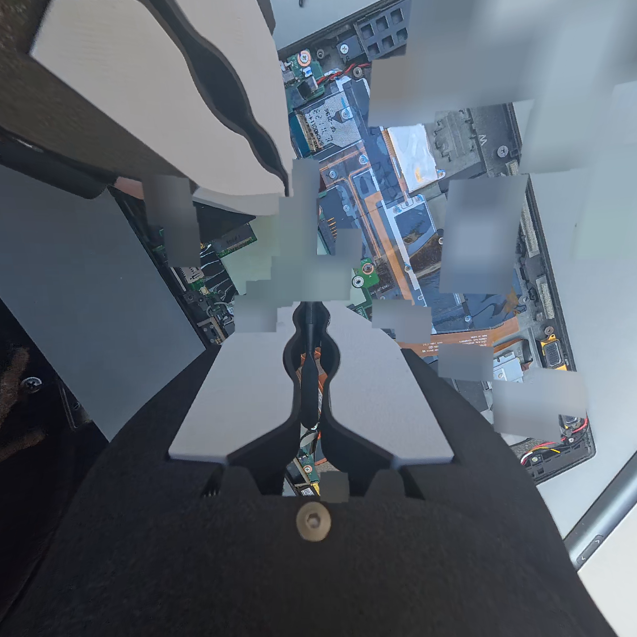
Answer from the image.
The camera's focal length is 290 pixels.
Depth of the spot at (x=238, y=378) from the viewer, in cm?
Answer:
8.2 centimeters.
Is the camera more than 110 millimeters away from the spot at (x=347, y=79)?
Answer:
Yes.
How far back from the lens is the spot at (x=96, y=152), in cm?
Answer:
6.5 centimeters.
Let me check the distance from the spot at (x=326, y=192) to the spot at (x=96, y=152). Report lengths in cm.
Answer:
11.6 centimeters.
